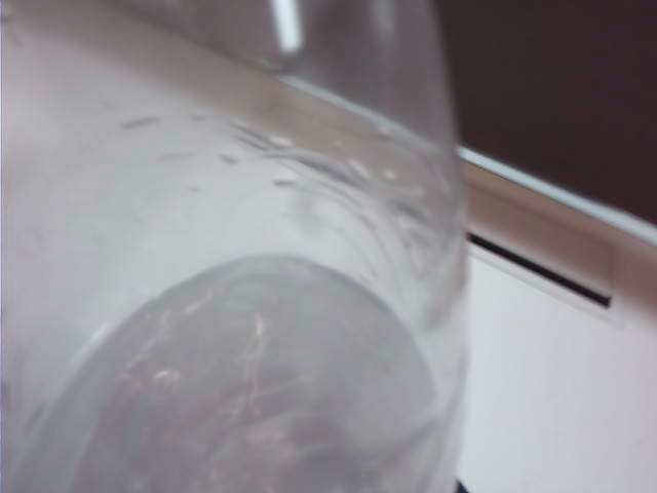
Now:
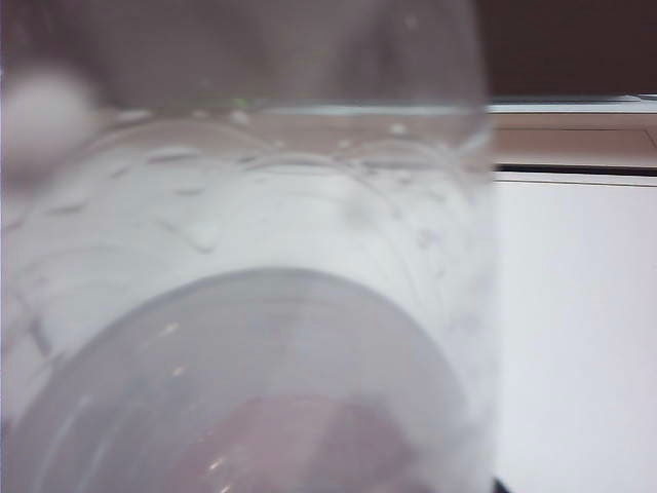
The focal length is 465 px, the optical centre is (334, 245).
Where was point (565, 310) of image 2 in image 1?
[463, 406]
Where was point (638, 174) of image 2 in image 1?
[585, 288]
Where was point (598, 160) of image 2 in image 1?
[558, 260]
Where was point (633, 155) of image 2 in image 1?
[590, 267]
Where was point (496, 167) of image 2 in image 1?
[467, 236]
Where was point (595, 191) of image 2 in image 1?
[541, 293]
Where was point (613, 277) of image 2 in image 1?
[516, 388]
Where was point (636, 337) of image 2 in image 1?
[509, 455]
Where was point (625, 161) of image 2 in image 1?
[580, 271]
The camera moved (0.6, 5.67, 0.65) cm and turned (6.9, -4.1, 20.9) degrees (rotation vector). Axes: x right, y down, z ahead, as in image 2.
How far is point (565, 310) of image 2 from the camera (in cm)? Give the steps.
Same point in image 1: (463, 406)
Lens distortion: small
Corrected for the turn = (463, 406) rotated by (-6.9, 4.1, -20.9) degrees = (569, 408)
Shift in y = 408 − 310 = 98 px
Pixels from centre = 408 − 245 = 163 px
Depth = (focal length × move down − pixels from centre × move ahead) ÷ shift = (465 × 5.67 − 163 × 0.65) ÷ 98 = (2636.55 − 105.95) ÷ 98 = 2530.6 ÷ 98 = 25.8 cm
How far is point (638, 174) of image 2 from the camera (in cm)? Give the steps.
Same point in image 1: (585, 288)
Lens distortion: small
Corrected for the turn = (585, 288) rotated by (-6.9, 4.1, -20.9) degrees = (640, 243)
Shift in y = 243 − 174 = 69 px
Pixels from centre = 243 − 245 = -2 px
Depth = (focal length × move down − pixels from centre × move ahead) ÷ shift = (465 × 5.67 − (-2) × 0.65) ÷ 69 = (2636.55 − (-1.3)) ÷ 69 = 2637.85 ÷ 69 = 38.2 cm
